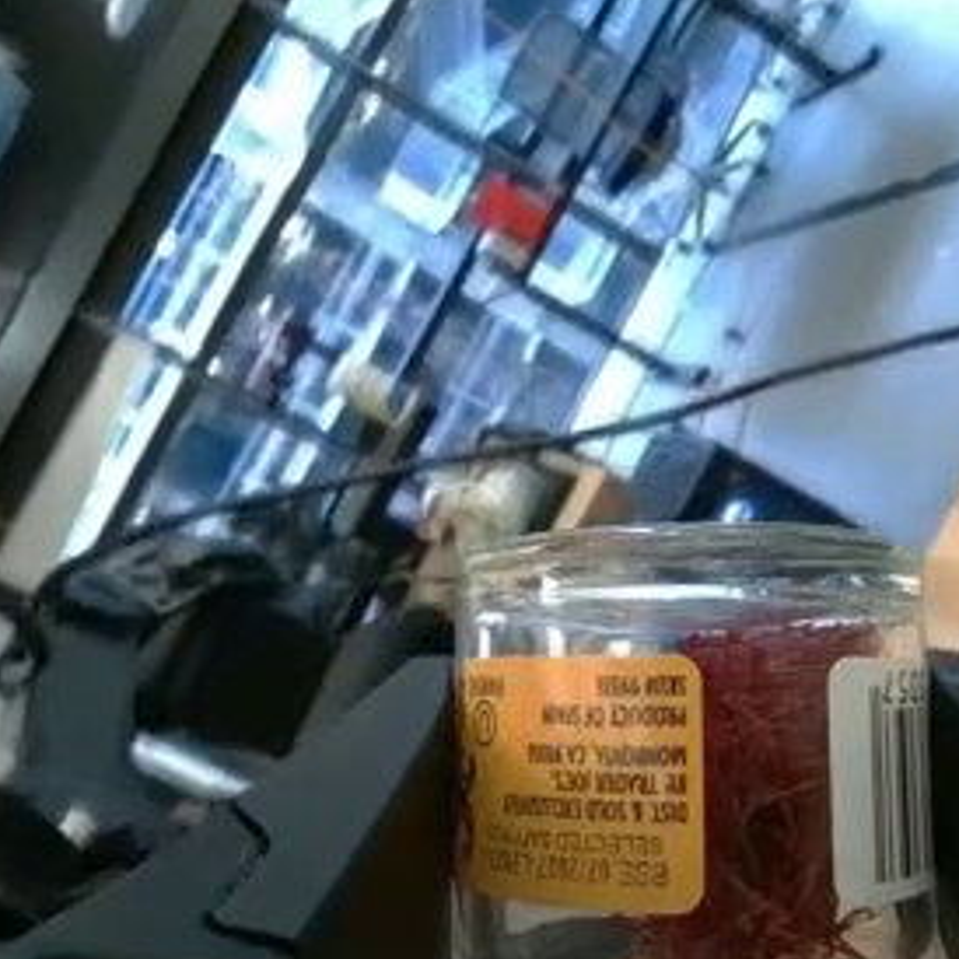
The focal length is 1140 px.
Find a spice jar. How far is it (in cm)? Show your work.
Location: (694, 820)
Edge pixels: (456, 843), (929, 843)
Span in pixels = 929 − 456 = 473 px
Real span ≈ 3.6 cm
Distance from the camera = focal length × real span ÷ span in pixels = 1140 × 3.6 ÷ 473 = 8.7 cm
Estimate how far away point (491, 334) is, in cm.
400.3
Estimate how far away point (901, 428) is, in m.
2.643
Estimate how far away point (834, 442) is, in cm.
292.9
